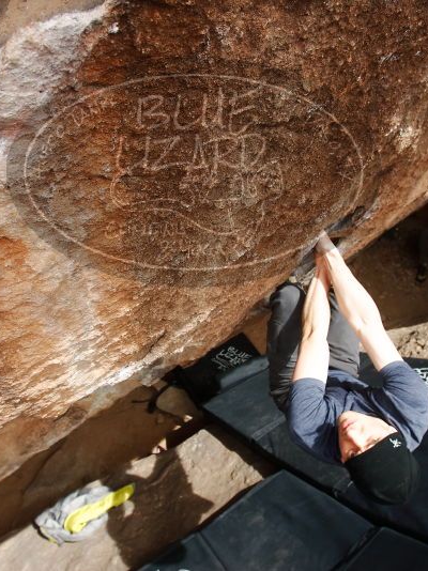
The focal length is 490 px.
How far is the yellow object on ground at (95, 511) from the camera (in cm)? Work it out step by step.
Opposite edges: (64, 529), (134, 483)
Actual span ≈ 40.6 cm
Span in the image = √((134 − 64)² + (529 − 483)²) = 84 px
Depth = focal length × actual span / span in the image = 490 × 40.6 / 84 = 236.8 cm
